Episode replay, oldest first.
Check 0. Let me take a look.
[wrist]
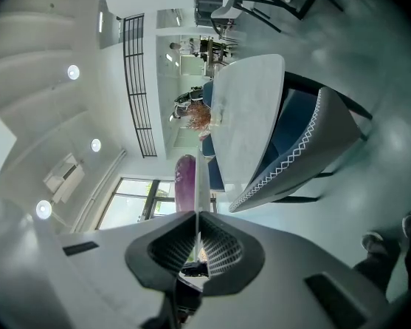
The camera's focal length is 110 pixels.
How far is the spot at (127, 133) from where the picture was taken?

4.55m, roughly.

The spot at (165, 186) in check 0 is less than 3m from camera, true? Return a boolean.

False

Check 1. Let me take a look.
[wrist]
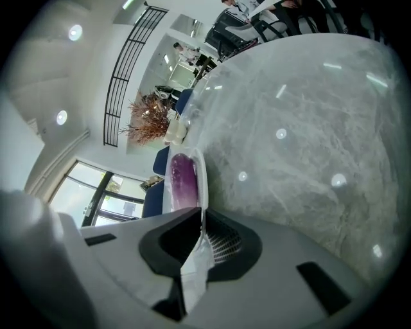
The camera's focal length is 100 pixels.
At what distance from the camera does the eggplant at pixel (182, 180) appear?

0.14m from the camera.

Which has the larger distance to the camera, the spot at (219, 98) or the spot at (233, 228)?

The farther one is the spot at (219, 98).

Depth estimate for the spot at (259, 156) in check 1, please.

About 0.09m from the camera.

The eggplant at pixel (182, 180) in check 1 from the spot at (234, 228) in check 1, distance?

My estimate is 0.10m.

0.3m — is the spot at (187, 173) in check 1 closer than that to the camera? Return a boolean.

True

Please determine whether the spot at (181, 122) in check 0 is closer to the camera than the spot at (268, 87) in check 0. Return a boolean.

False

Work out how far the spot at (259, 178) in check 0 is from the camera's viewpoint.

The spot at (259, 178) in check 0 sits about 0.17m away.

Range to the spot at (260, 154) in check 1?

The spot at (260, 154) in check 1 sits about 0.09m away.

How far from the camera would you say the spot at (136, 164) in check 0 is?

I'd estimate 4.99m.

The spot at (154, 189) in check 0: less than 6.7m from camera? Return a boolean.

True

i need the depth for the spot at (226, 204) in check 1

Its depth is about 0.11m.

